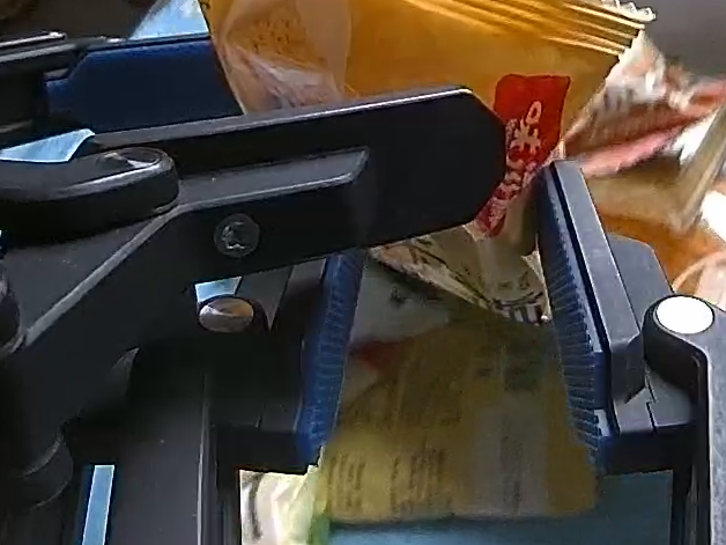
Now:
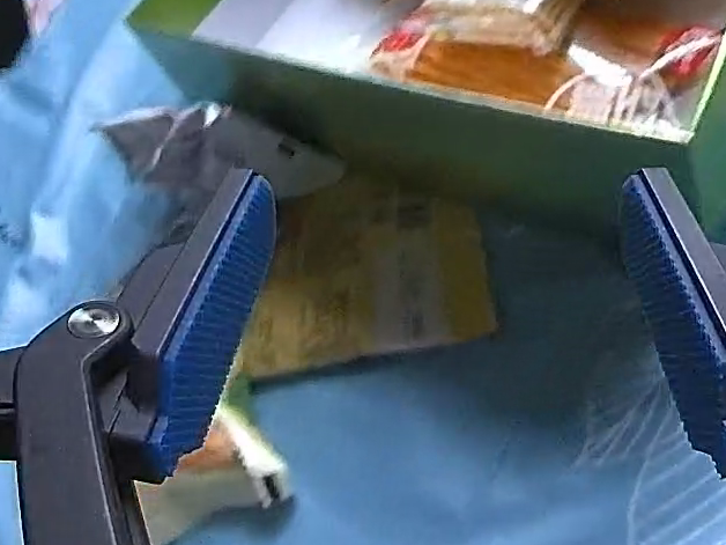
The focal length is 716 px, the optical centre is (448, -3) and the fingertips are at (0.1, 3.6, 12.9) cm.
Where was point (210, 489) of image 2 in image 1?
out of view
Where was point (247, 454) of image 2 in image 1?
out of view
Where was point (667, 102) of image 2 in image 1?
out of view
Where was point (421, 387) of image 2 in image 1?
out of view
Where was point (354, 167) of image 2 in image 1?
[462, 317]
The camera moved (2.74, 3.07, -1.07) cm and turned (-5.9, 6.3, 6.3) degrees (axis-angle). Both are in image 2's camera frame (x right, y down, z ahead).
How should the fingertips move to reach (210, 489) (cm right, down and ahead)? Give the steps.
Match in image 1: out of view, so can't triangulate
Depth ≈ 18.7 cm
Right of the camera ≈ -7.9 cm
Down from the camera ≈ 16.3 cm
Offset = (right, down, depth) − fingertips = (-7.9, 16.3, 18.7) − (0.1, 3.6, 12.9) = (-8.0, 12.7, 5.8) cm
If I closed now, would that point be between the fingertips? no
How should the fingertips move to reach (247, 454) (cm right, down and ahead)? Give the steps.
Match in image 1: out of view, so can't triangulate
Depth ≈ 18.8 cm
Right of the camera ≈ -6.4 cm
Down from the camera ≈ 14.6 cm
Offset = (right, down, depth) − fingertips = (-6.4, 14.6, 18.8) − (0.1, 3.6, 12.9) = (-6.5, 11.0, 5.9) cm
If I closed now, would that point be between the fingertips? no
